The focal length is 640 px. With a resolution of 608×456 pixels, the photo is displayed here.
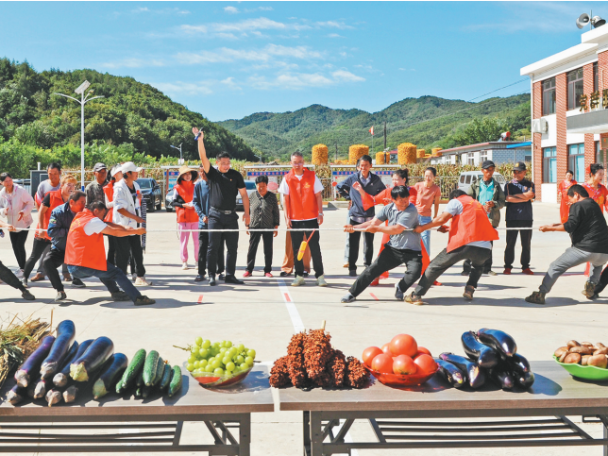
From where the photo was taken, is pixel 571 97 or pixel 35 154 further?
pixel 35 154

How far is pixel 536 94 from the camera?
139ft

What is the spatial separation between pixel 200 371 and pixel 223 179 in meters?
7.38

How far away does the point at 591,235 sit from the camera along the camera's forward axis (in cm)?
864

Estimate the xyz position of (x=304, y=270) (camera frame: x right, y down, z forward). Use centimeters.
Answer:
(1, 80, 1190)

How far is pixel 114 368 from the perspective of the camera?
3.30 m

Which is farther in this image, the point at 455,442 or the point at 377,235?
the point at 377,235

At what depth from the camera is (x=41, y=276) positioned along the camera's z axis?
37.0 ft

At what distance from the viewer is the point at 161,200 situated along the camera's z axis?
4411 cm

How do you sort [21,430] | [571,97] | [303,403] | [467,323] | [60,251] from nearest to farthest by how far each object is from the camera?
[303,403] < [21,430] < [467,323] < [60,251] < [571,97]

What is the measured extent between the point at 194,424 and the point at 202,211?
6.84 m

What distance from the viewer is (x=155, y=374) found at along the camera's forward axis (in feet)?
10.5

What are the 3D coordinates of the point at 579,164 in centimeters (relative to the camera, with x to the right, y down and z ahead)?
(1587, -365, 3688)

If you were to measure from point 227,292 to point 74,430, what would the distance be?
572 cm

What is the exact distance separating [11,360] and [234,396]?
1186 mm

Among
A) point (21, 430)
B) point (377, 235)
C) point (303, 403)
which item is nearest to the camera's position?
point (303, 403)

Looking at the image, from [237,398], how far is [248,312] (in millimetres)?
5205

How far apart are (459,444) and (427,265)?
5803 mm

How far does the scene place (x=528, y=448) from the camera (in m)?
4.20

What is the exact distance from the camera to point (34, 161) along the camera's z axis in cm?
7779

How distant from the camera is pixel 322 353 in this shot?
131 inches

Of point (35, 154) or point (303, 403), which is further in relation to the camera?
point (35, 154)

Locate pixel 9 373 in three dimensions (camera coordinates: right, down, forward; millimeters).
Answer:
(-1548, 765, 3324)
